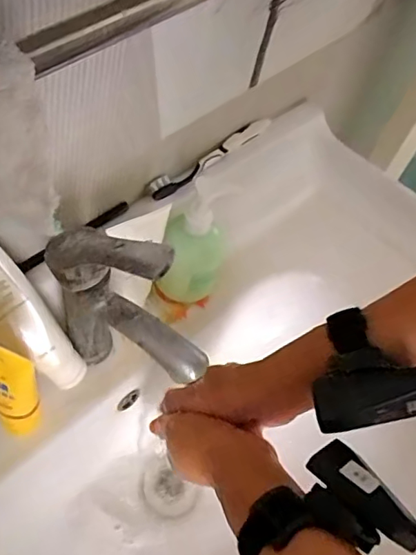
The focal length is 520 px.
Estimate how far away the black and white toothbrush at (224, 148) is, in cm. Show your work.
Edges: (147, 194), (271, 122)
Real size across the line of sight ≈ 16.0 cm
Apparent size = √((271 - 147)² + (194 - 122)²) = 143 px
Depth = focal length · real size / apparent size = 520 · 16.0 / 143 = 58.2 cm
